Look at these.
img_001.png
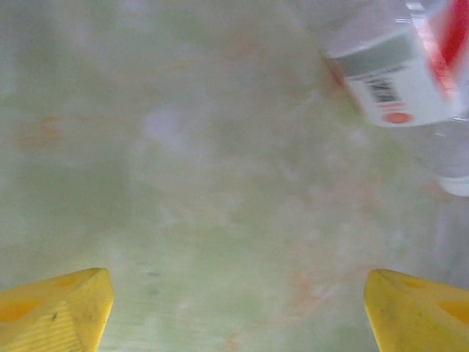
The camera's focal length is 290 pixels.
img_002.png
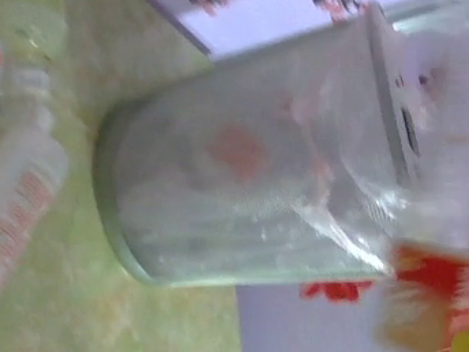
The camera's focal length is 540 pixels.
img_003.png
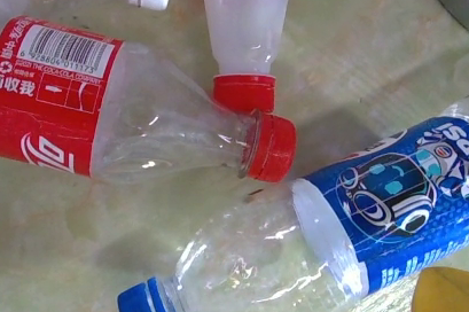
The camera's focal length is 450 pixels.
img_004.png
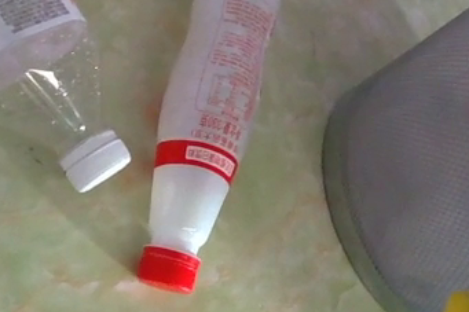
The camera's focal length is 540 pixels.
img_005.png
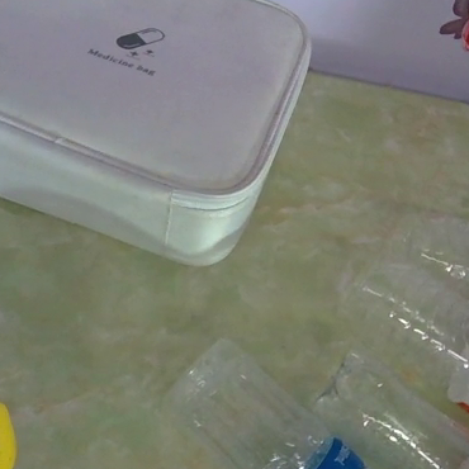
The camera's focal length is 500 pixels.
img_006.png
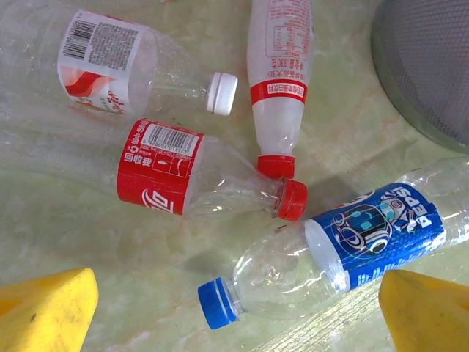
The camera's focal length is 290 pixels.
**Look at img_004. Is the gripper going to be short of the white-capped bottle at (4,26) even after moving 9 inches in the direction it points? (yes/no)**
No.

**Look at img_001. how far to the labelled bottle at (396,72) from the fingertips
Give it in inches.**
4.2

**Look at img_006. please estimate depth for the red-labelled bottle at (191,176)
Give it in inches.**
7.2

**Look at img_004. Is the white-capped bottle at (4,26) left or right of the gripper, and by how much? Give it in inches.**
3.2 left

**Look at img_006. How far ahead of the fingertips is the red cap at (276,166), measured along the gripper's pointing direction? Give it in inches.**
5.2

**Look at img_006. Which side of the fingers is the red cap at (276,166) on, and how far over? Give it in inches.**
1.2 right

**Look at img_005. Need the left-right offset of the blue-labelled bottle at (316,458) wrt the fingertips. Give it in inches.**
1.4 right

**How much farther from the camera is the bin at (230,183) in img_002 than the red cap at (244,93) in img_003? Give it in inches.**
9.7

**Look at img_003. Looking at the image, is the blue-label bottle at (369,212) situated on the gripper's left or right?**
right

